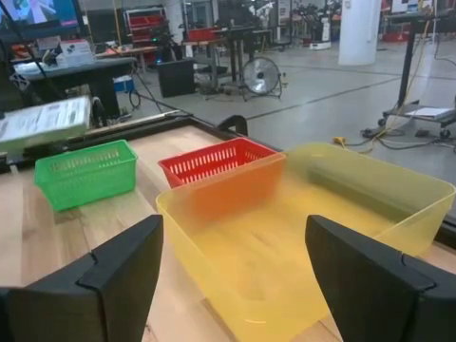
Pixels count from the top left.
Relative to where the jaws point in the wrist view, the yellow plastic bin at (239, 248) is 14.7 cm down.
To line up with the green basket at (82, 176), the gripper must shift left.
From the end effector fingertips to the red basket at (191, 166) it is 37.2 cm.
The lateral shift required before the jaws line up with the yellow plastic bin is 2.7 cm right.
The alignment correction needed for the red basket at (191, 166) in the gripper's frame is 3.4 cm left and 10.3 cm down.
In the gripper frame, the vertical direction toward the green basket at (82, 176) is down.
